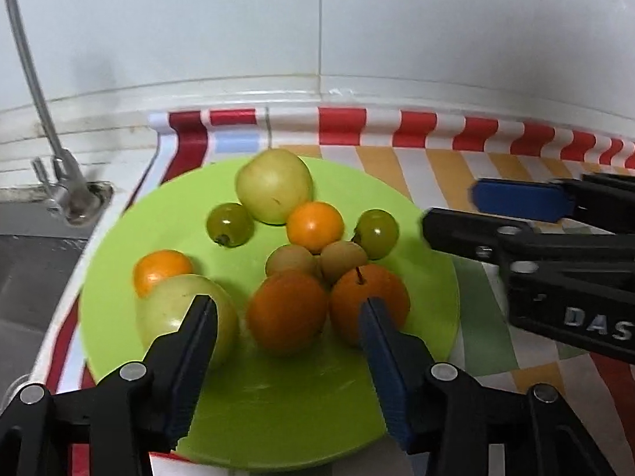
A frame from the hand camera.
Q: What's the camera depth reading for the large pale green fruit?
A: The z-distance from the camera to the large pale green fruit is 221 mm.
Q: would the green tomato be more than 40 mm across
A: No
Q: what's the real distance the big orange at pixel x=286, y=312 to the lime-green plate at pixel x=269, y=423
A: The direct distance between the big orange and the lime-green plate works out to 52 mm.
Q: Of the big orange and the green tomato, which has the smaller depth?
A: Out of the big orange and the green tomato, closest to the camera is the big orange.
Q: how far away is the stem from the camera in this shot
A: The depth of the stem is 166 mm.
